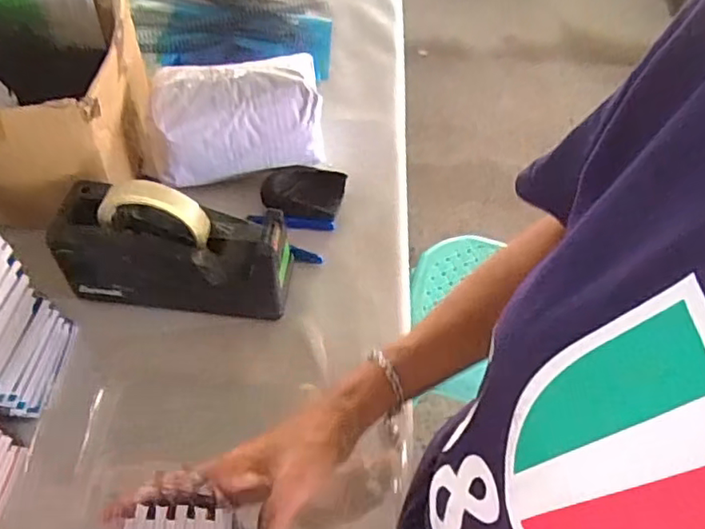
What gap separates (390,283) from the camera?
0.603 meters

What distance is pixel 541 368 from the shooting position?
0.256 meters

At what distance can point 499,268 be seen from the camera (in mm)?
420

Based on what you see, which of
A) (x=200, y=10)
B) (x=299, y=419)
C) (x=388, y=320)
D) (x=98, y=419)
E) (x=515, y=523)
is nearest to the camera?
(x=515, y=523)

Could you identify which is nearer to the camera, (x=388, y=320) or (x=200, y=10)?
(x=388, y=320)

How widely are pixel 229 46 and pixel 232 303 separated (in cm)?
41.1

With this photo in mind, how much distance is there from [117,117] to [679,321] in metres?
0.544

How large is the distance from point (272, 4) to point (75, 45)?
0.280m

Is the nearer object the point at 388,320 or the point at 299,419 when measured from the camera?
the point at 299,419

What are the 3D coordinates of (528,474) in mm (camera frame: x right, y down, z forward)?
(76, 90, 256)

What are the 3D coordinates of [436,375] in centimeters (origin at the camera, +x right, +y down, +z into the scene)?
(5.8, 7.7, 41.4)

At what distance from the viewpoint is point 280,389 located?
1.747ft

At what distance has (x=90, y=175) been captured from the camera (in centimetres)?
55.1

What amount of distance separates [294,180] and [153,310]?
0.667ft

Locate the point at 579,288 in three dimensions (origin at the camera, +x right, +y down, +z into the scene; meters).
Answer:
(0.093, 0.010, 0.246)

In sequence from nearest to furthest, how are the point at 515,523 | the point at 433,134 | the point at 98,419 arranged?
the point at 515,523, the point at 98,419, the point at 433,134

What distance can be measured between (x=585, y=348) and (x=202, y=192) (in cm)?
50.4

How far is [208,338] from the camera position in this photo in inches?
21.85

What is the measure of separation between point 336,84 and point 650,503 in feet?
2.245

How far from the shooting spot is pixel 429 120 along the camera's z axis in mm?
1897

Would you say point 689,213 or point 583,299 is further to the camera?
point 583,299

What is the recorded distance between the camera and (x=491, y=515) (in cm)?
28.9

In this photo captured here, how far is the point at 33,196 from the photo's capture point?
1.836 feet
